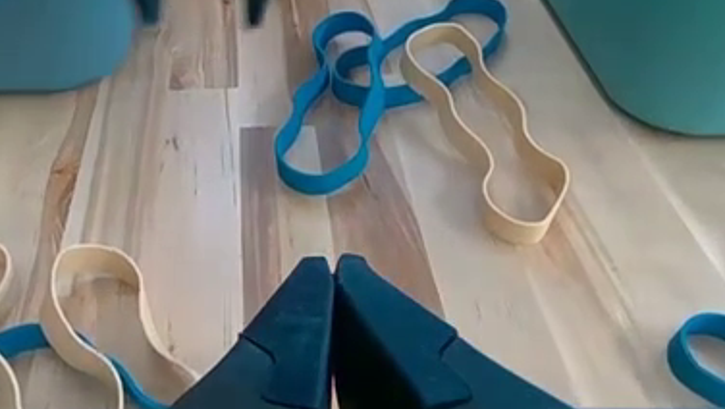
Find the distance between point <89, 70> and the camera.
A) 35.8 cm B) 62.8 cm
A) 35.8 cm

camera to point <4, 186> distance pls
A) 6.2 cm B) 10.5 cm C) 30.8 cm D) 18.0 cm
C) 30.8 cm

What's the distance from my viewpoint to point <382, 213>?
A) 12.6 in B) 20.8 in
A) 12.6 in

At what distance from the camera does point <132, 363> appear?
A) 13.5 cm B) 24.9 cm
B) 24.9 cm

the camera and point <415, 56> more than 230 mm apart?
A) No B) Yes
B) Yes

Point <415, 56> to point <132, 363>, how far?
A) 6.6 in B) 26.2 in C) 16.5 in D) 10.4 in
D) 10.4 in

